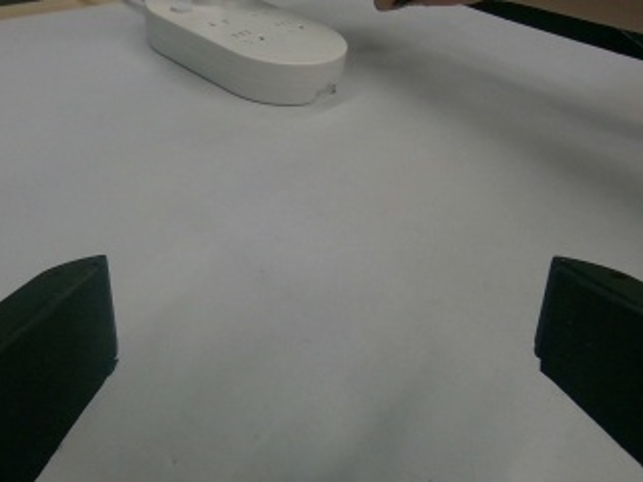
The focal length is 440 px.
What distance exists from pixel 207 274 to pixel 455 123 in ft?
0.727

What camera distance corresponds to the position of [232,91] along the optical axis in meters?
0.300

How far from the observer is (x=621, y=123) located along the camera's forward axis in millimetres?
364

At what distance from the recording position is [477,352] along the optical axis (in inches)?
7.27

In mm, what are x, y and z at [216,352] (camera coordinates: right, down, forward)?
(-40, 42, 162)

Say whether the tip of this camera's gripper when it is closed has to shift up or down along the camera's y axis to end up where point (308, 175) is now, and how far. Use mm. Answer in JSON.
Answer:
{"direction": "up", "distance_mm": 45}

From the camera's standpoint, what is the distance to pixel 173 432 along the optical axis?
0.139m

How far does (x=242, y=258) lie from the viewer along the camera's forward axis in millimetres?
198

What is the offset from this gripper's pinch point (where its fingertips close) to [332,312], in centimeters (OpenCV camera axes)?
(0.4, 2.3, 7.1)

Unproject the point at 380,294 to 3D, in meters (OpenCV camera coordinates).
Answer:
(0.026, 0.024, 0.197)

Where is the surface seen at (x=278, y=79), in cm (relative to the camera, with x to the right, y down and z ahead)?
(-2.9, -10.7, 28.7)

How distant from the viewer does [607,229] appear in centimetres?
26.1

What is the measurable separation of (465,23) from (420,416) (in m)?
0.461

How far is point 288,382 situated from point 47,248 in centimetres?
12.1

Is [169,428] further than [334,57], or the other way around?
[334,57]

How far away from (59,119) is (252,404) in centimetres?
21.2

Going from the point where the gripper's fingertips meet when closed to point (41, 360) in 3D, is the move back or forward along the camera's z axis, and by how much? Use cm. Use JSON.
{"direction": "back", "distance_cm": 5.0}

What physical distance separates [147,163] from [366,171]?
0.125 meters

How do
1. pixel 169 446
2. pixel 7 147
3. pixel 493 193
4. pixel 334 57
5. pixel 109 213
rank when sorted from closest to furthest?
pixel 169 446 → pixel 109 213 → pixel 7 147 → pixel 493 193 → pixel 334 57

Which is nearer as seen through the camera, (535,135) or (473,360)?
(473,360)

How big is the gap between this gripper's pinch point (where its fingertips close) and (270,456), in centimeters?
7.0

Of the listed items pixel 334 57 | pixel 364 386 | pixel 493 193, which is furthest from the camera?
pixel 334 57

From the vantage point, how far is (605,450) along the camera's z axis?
16.4 centimetres

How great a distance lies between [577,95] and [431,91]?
0.139m

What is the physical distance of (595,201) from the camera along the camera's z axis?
0.280 metres

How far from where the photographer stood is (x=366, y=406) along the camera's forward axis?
0.520 feet

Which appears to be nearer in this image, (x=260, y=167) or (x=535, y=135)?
(x=260, y=167)
